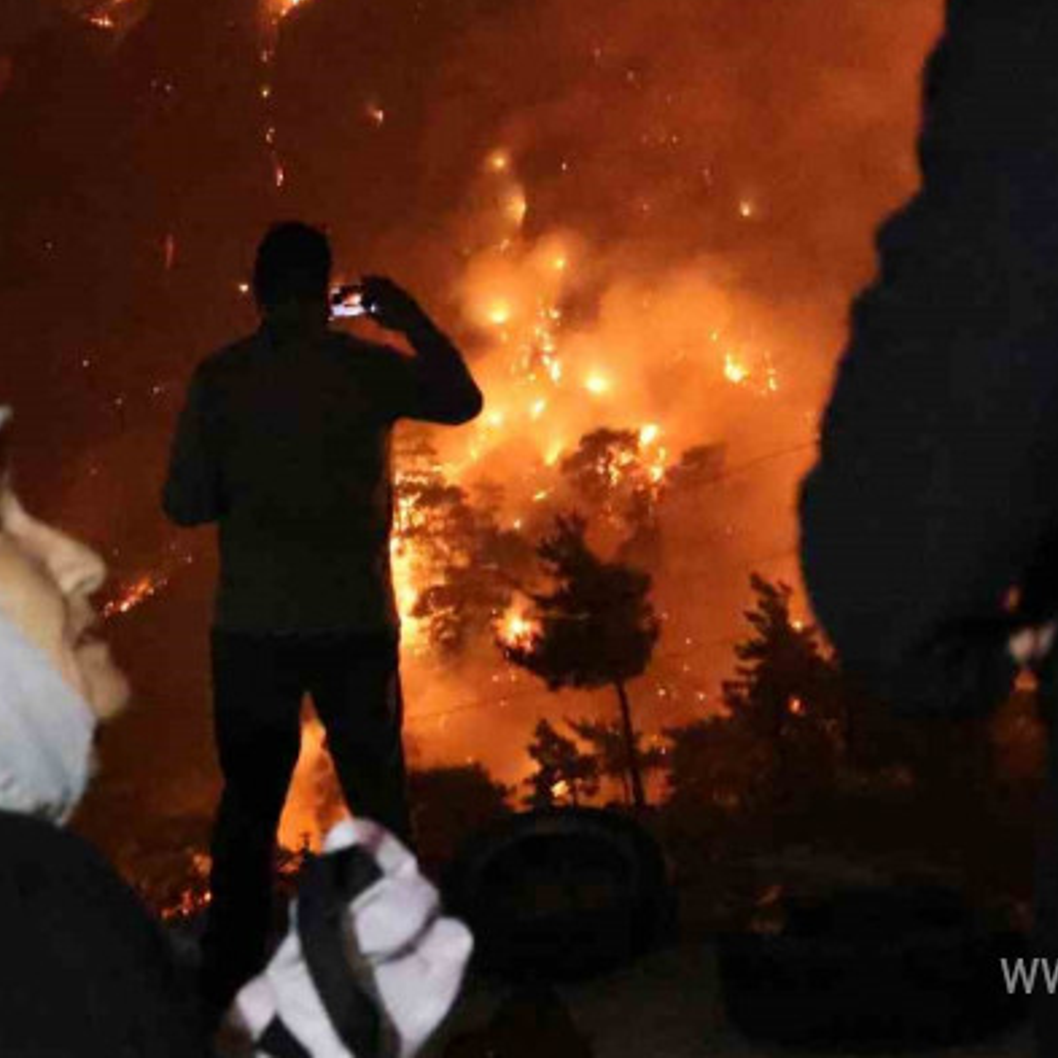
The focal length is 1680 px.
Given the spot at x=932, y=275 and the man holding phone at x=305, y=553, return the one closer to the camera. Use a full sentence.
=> In the depth comparison of the spot at x=932, y=275 and the man holding phone at x=305, y=553, the closer one is the spot at x=932, y=275.
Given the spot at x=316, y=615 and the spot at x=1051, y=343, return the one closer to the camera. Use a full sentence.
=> In the depth comparison of the spot at x=316, y=615 and the spot at x=1051, y=343, the closer one is the spot at x=1051, y=343.
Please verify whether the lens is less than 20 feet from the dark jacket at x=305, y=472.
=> Yep
